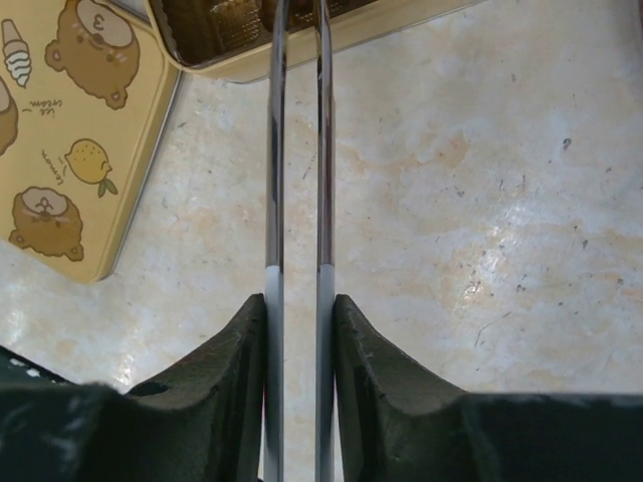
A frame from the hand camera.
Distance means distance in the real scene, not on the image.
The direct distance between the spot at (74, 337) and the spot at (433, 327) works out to 11 in.
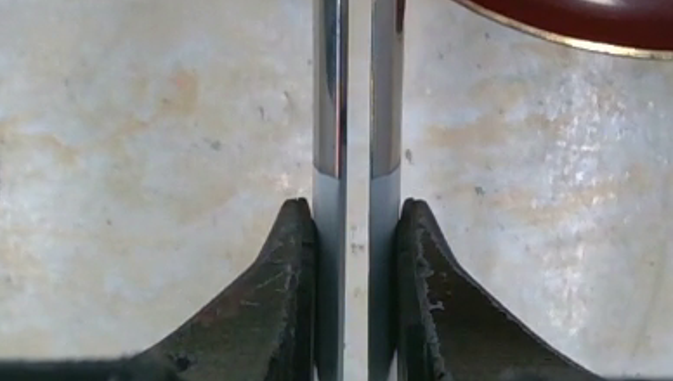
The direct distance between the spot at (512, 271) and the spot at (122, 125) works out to 6 in.
